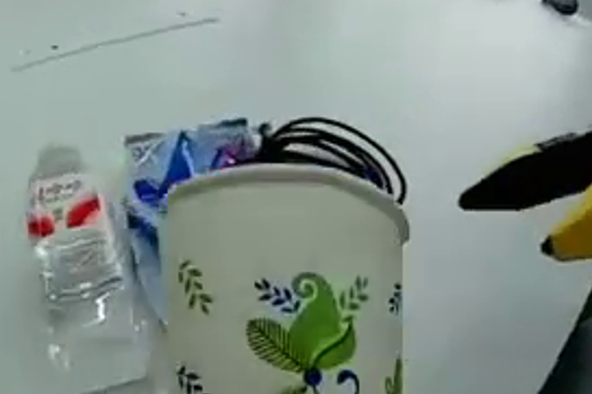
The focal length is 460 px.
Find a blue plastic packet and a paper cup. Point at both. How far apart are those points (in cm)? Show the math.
Blue plastic packet: pixel (164, 159), depth ≈ 30.0 cm
Paper cup: pixel (279, 253), depth ≈ 9.4 cm
Offset in the image plane ≈ 9.2 cm
Depth offset = 30.0 - 9.4 = 20.6 cm
Straight-line distance = √(offset in the image plane² + depth offset²) = √(9.2² + 20.6²) = 22.6 cm
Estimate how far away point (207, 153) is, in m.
0.330
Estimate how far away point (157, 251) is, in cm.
26.9
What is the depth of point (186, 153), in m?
0.296
